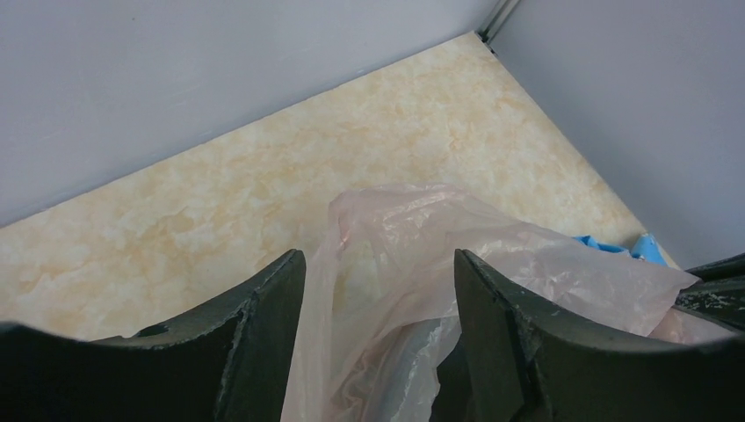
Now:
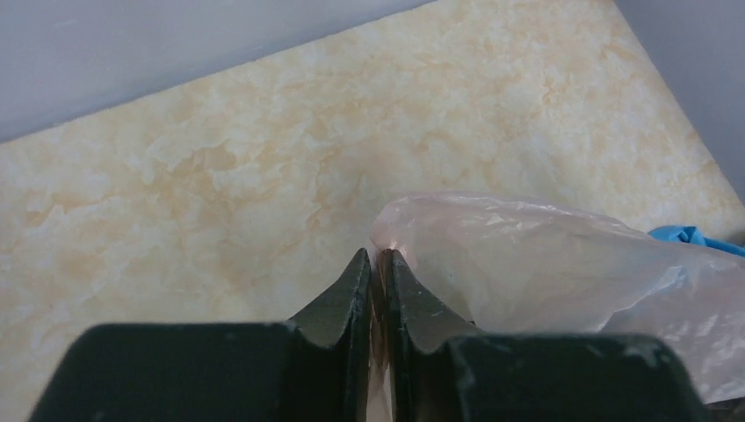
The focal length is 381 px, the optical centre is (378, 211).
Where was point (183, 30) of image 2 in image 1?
[144, 128]
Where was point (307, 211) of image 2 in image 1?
[255, 257]
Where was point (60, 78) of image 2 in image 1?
[48, 174]
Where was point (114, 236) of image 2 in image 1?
[93, 294]
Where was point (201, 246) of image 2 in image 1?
[167, 295]
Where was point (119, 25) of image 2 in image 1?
[95, 131]
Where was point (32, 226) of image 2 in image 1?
[23, 293]
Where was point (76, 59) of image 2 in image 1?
[62, 159]
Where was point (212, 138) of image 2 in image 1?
[172, 207]
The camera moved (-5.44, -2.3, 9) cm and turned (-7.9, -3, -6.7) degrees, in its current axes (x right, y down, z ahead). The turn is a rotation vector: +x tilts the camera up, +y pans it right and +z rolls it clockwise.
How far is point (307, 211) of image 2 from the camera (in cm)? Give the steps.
Match in image 1: (255, 257)
Lens distortion: small
Corrected for the turn = (255, 257) rotated by (7.9, 3, 6.7) degrees = (276, 191)
Disparity in x = 276 - 307 = -31 px
Pixels from centre = 276 - 378 = -102 px
Depth = (focal length * move right - pixels from centre * move ahead) / disparity = (381 * (-5.44) - (-102) * 9) / (-31) = (-2072.64 - (-918)) / (-31) = -1154.64 / (-31) = 37.2 cm
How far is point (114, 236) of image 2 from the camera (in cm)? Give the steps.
Match in image 1: (93, 294)
Lens distortion: small
Corrected for the turn = (93, 294) rotated by (7.9, 3, 6.7) degrees = (122, 208)
Disparity in y = 208 - 236 = -28 px
Pixels from centre = 208 - 211 = -3 px
Depth = (focal length * move down - pixels from centre * move ahead) / disparity = (381 * (-2.3) - (-3) * 9) / (-28) = (-876.3 - (-27)) / (-28) = -849.3 / (-28) = 30.3 cm
